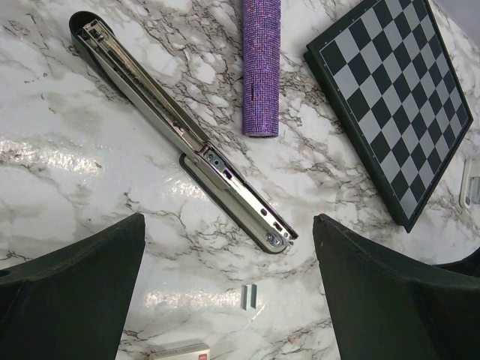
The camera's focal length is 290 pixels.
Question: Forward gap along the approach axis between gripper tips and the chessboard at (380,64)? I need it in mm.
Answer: 324

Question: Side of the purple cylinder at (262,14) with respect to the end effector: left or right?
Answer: right

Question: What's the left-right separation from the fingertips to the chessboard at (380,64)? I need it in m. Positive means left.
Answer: -0.208

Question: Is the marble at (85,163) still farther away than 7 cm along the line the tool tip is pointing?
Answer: yep

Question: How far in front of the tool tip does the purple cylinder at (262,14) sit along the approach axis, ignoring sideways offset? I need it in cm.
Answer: 24.3

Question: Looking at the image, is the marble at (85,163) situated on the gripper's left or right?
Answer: left

